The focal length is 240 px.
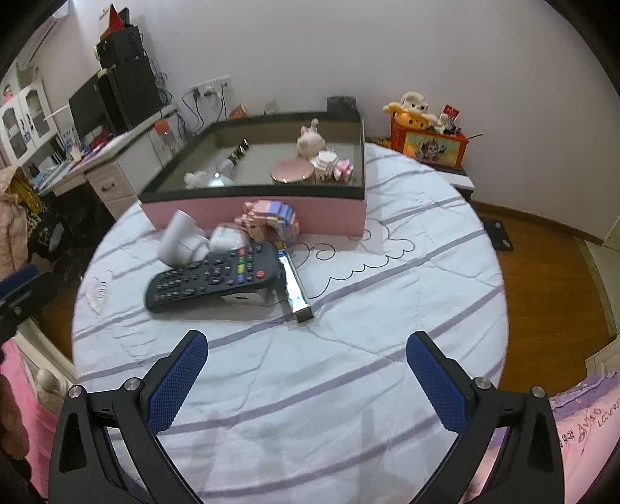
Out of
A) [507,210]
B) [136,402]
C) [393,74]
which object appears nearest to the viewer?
[136,402]

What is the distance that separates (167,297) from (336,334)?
0.510 feet

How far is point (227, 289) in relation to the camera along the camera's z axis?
18.5cm

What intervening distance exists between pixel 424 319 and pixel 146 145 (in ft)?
4.174

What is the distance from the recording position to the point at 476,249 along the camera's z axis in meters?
0.215

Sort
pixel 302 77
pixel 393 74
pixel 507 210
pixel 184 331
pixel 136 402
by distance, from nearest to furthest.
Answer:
pixel 136 402 < pixel 184 331 < pixel 393 74 < pixel 302 77 < pixel 507 210

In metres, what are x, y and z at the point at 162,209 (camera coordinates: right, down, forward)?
(-0.181, -0.071, 0.259)

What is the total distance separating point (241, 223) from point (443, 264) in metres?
0.208

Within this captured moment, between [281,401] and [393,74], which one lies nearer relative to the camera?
[281,401]

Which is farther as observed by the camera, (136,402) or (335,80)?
(335,80)

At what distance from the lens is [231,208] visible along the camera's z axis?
24.0cm

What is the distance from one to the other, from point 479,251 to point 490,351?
0.376 feet

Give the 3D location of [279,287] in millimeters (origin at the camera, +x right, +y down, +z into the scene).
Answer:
(-23, 19, 215)

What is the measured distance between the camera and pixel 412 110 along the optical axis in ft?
2.287

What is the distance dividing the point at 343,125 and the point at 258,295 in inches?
12.68

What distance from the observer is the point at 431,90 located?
774mm

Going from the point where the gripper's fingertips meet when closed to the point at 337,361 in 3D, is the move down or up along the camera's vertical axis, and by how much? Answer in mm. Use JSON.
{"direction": "down", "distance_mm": 35}

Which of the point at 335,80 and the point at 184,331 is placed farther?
the point at 335,80

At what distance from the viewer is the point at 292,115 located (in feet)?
1.166

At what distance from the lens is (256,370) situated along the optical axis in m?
0.169

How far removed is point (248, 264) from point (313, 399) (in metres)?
0.116

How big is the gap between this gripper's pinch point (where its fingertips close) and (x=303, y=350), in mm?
55

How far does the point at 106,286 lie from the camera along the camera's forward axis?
0.234 metres

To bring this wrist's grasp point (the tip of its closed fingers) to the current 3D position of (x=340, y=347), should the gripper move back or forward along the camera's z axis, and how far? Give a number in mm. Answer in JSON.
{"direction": "forward", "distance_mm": 45}

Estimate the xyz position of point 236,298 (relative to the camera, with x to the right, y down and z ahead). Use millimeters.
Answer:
(-61, 29, 206)

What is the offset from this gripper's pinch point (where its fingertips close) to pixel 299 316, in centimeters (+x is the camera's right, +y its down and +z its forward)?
(-0.6, 0.3, 5.6)

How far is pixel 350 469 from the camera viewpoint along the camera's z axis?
4.57 inches
